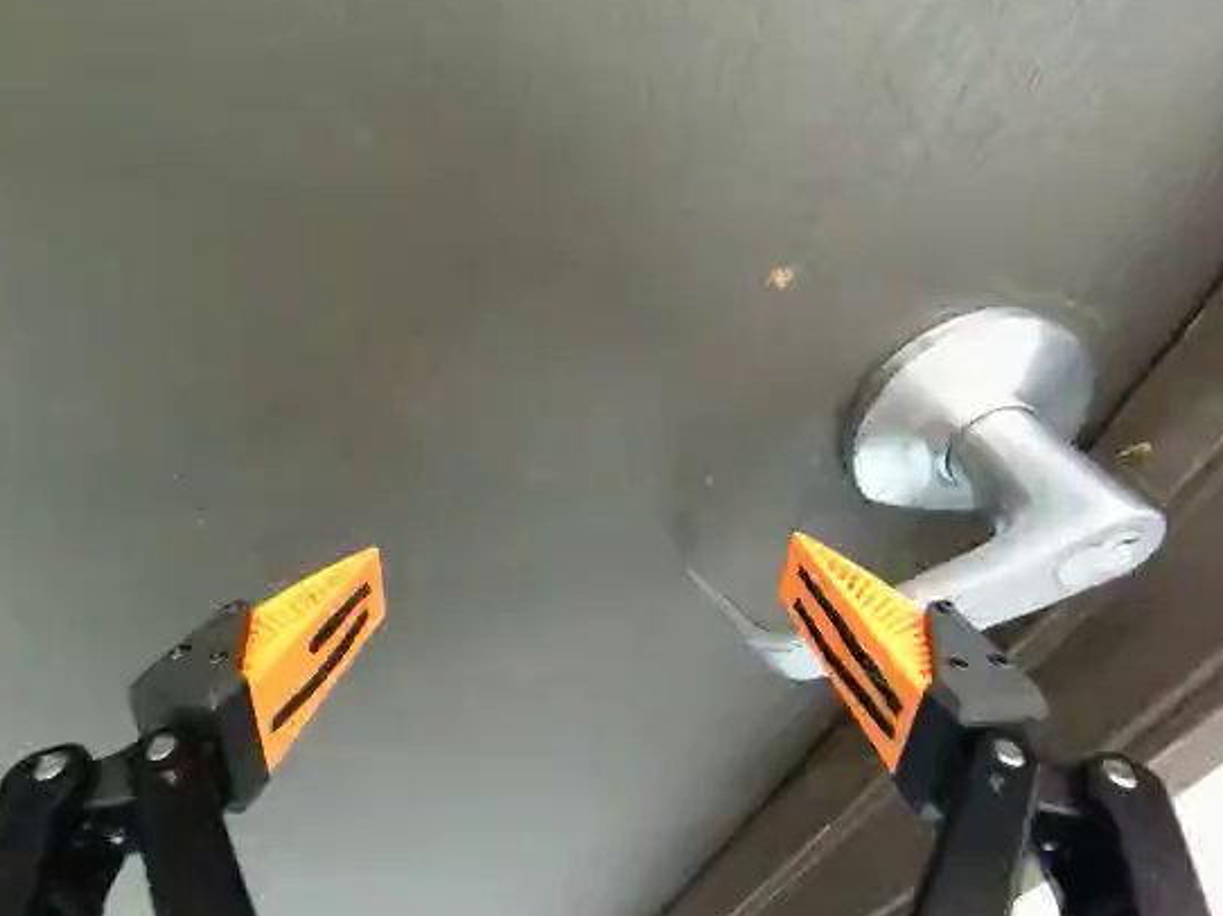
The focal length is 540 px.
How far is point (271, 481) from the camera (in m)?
0.194
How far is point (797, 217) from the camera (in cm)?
15.9
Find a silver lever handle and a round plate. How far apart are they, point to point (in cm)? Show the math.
Silver lever handle: pixel (966, 418), depth ~ 18.5 cm
Round plate: pixel (991, 359), depth ~ 17.9 cm
Difference across the image ~ 2.0 cm
Depth difference = 18.5 - 17.9 = 0.6 cm
Straight-line distance = sqrt(difference across the image**2 + depth difference**2) = sqrt(2.0**2 + 0.6**2) = 2.1 cm
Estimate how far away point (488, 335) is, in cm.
17.2
